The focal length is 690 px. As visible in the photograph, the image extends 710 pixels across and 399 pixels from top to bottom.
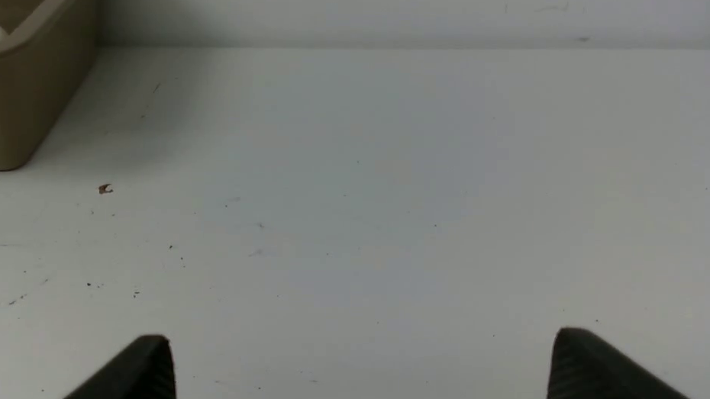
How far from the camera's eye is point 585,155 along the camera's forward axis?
1.468ft

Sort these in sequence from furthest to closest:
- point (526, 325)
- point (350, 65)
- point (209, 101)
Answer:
point (350, 65), point (209, 101), point (526, 325)

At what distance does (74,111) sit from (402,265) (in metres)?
0.28

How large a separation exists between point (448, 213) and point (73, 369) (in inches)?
8.33

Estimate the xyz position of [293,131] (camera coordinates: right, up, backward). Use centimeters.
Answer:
(-4.2, 4.6, -47.1)

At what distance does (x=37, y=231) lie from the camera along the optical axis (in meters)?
0.38

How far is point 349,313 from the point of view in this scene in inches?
13.07

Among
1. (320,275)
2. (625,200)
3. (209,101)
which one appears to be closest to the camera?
(320,275)

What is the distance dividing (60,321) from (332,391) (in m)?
0.14

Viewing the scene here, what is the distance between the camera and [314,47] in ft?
1.94

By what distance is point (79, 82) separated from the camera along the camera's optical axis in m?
0.52

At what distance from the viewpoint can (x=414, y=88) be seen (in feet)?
1.71

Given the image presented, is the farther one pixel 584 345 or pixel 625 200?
pixel 625 200

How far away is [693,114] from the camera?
0.49 m

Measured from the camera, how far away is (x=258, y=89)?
52.0 centimetres

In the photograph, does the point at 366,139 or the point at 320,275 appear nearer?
the point at 320,275

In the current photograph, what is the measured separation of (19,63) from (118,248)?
12.2 cm

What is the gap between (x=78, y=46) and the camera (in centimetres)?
50.4

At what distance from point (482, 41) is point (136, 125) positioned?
0.975 ft

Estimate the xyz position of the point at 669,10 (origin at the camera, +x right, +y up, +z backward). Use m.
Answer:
(0.260, 0.156, -0.581)

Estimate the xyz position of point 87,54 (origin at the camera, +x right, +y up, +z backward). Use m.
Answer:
(-0.206, 0.112, -0.533)

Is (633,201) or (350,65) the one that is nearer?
(633,201)

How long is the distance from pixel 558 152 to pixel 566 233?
8.5 centimetres
